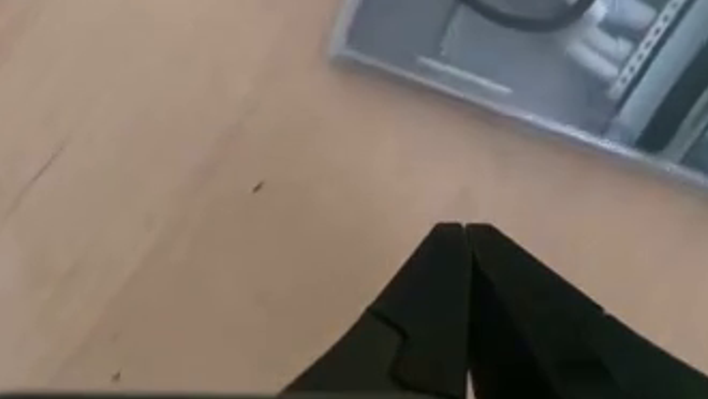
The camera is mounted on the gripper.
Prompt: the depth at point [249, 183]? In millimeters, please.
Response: 142

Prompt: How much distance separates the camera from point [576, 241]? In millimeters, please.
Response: 145

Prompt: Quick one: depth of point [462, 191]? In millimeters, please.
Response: 144

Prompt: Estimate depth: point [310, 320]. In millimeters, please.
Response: 141

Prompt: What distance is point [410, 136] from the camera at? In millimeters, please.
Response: 144

